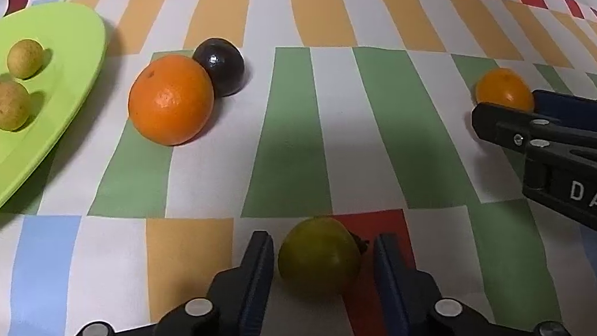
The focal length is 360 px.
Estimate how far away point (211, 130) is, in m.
0.165
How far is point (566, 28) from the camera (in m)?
0.297
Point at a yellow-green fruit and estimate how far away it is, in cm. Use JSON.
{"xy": [320, 256], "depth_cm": 10.9}
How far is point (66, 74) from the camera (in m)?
0.167
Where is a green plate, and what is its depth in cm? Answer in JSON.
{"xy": [62, 83], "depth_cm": 16.1}
